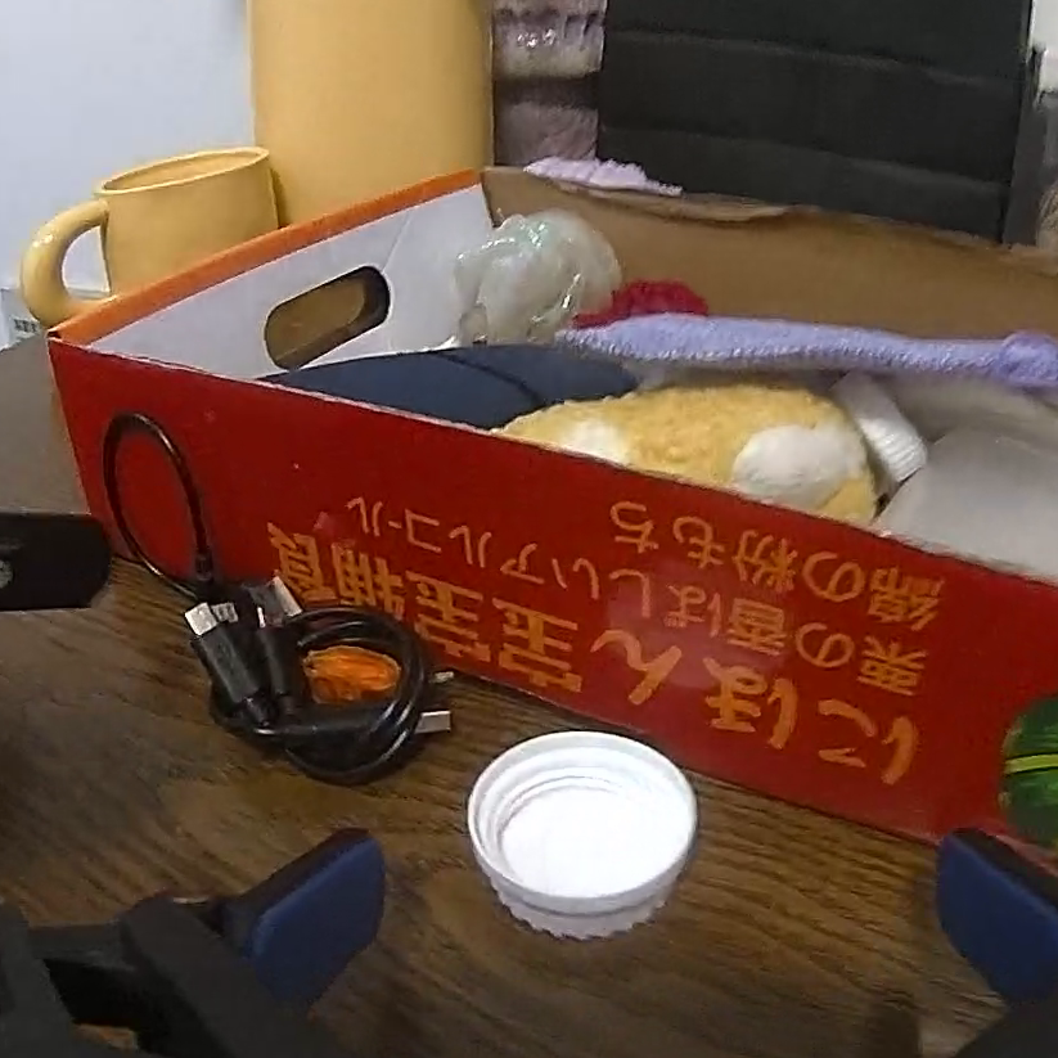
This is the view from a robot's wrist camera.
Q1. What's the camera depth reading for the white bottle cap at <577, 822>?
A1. 173 mm

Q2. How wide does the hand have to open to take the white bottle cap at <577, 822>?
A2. 41 mm

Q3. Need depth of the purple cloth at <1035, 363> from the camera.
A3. 192 mm

